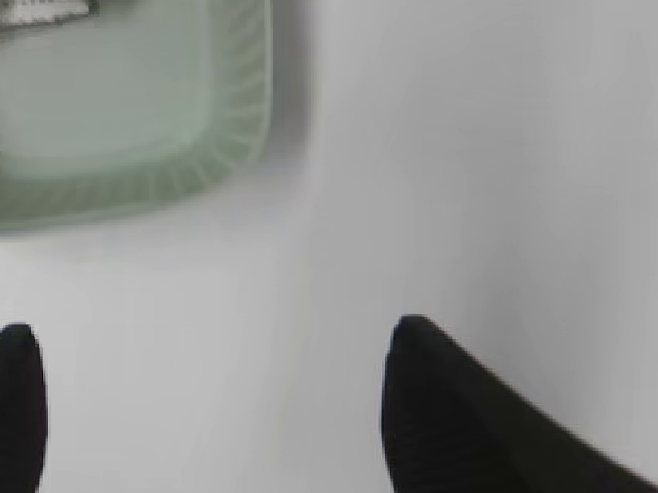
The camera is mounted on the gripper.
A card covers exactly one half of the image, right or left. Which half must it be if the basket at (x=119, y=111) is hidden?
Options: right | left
left
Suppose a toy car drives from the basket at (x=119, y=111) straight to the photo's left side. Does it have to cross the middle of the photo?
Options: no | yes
no
